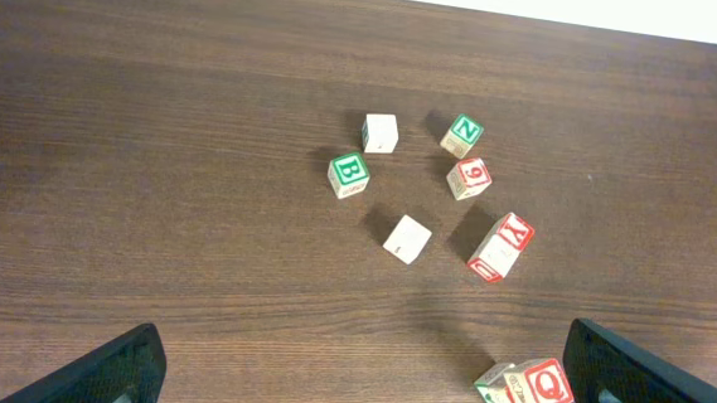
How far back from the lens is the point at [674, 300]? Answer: The depth is 434 millimeters.
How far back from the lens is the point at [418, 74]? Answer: The depth is 499 millimeters.
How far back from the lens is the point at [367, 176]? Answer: The depth is 397 millimeters.
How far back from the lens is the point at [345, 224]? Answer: The depth is 407 millimeters.
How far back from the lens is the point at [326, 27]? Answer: The depth is 504 millimeters.
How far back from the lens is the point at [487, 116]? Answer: The depth is 492 millimeters.
